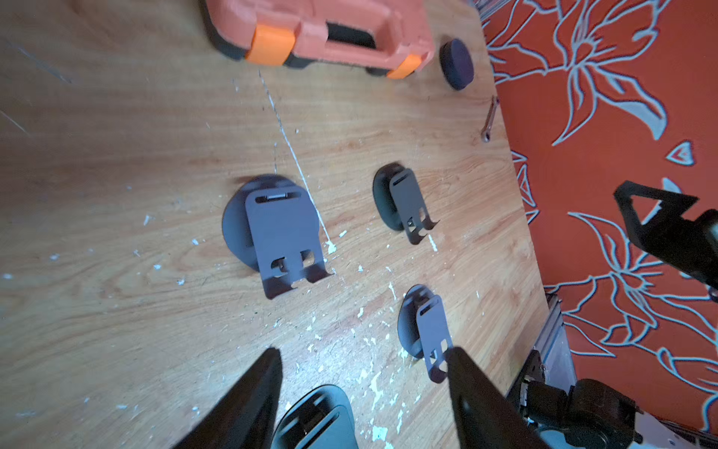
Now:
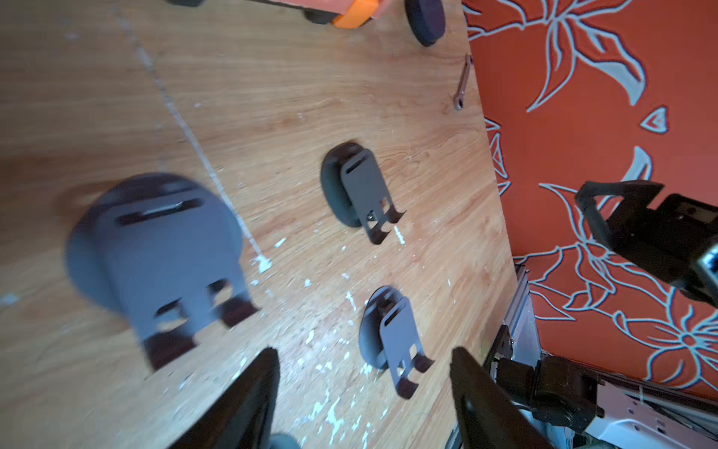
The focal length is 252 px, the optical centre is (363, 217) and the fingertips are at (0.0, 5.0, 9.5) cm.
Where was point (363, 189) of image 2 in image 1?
[405, 199]
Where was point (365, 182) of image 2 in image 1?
[407, 194]
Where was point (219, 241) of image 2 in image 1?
[306, 224]
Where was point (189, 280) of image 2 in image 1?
[289, 245]
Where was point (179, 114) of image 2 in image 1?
[287, 137]
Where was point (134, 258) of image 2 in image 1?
[263, 225]
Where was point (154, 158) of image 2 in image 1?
[272, 164]
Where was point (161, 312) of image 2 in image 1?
[274, 265]
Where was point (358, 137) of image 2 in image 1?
[401, 160]
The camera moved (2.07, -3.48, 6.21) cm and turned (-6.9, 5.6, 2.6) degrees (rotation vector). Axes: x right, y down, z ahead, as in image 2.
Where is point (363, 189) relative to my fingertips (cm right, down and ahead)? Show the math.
Match in image 1: (405, 199)
Lens distortion: small
Corrected for the turn = (405, 199) rotated by (6.9, -5.6, -2.6) degrees = (379, 167)
Shift in y = 167 − 189 = -22 px
Pixels from centre = 167 − 217 = -50 px
Depth = (focal length × move down − pixels from centre × move ahead) / shift = (252 × (-3.48) − (-50) × 6.21) / (-22) = (-876.96 − (-310.5)) / (-22) = -566.46 / (-22) = 25.7 cm
Right of the camera ≈ 0.0 cm
Down from the camera ≈ -2.7 cm
Offset = (right, down, depth) − fingertips = (0.0, -2.7, 25.7) − (0.0, 5.0, 9.5) = (0.0, -7.7, 16.2) cm
Between the fingers? no
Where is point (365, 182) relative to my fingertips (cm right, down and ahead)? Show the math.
Match in image 1: (407, 194)
Lens distortion: small
Corrected for the turn = (407, 194) rotated by (6.9, -5.6, -2.6) degrees = (381, 162)
Shift in y = 162 − 182 = -20 px
Pixels from centre = 162 − 217 = -55 px
Depth = (focal length × move down − pixels from centre × move ahead) / shift = (252 × (-3.48) − (-55) × 6.21) / (-20) = (-876.96 − (-341.55)) / (-20) = -535.41 / (-20) = 26.8 cm
Right of the camera ≈ 0.2 cm
Down from the camera ≈ -3.5 cm
Offset = (right, down, depth) − fingertips = (0.2, -3.5, 26.8) − (0.0, 5.0, 9.5) = (0.2, -8.5, 17.3) cm
Between the fingers? no
